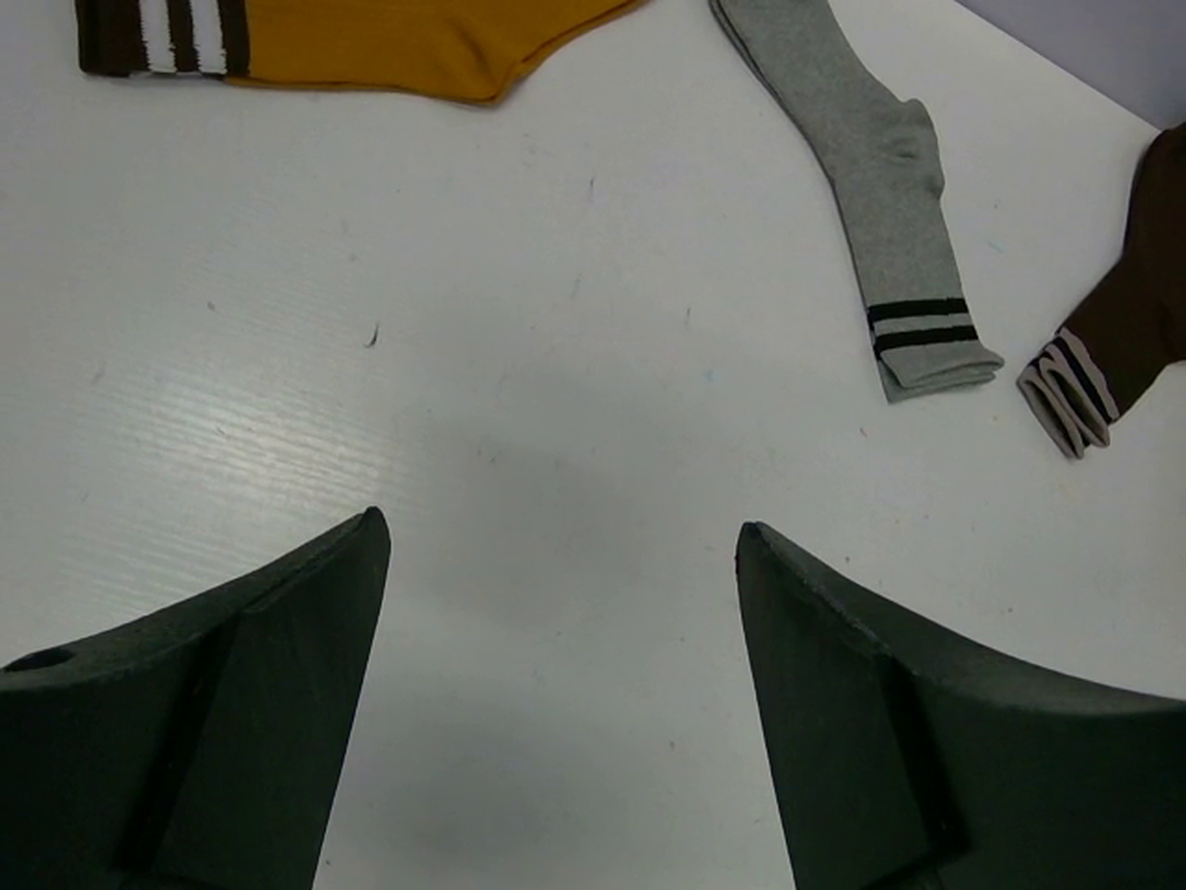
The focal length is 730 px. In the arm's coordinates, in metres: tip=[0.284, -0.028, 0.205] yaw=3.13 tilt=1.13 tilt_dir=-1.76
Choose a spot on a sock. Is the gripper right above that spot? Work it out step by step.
Sock: pixel (875, 143)
Spot straight below the gripper: (425, 574)
Gap right in the image ~ 0.259 m
Gap up in the image ~ 0.273 m
Image right, in the arm's axes = (cos(yaw), sin(yaw)) = (cos(3.13), sin(3.13)) = (-1.000, 0.012)
Image up, in the arm's axes = (-sin(yaw), cos(yaw)) = (-0.012, -1.000)
Move = gap right * image right + gap up * image up = 0.259 * (-1.000, 0.012) + 0.273 * (-0.012, -1.000) = (-0.262, -0.270) m
Goal = tip + move = (0.284, -0.028) + (-0.262, -0.270) = (0.022, -0.298) m
Distance to move = sqrt((-0.262)**2 + (-0.270)**2) = 0.376 m
Lined up (within 0.02 m)? 0.376 >= 0.02, so no
